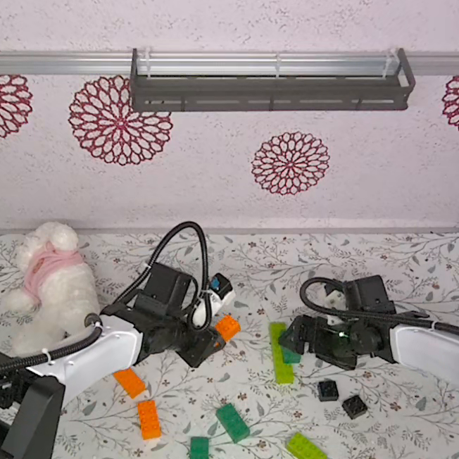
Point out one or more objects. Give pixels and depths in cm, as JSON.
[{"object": "orange lego brick", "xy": [151, 429], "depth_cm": 91.5}, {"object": "black small lego", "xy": [355, 407], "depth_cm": 94.1}, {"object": "lime lego brick", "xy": [302, 448], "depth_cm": 89.1}]
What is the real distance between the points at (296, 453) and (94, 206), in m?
0.707
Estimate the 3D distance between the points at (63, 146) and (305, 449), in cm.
76.4
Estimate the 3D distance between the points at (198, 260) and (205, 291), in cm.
37.2
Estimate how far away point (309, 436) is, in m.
0.919
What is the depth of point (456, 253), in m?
1.204
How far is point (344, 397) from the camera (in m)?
0.964
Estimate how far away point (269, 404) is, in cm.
96.0
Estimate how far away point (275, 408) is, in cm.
96.0
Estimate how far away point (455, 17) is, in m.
0.904
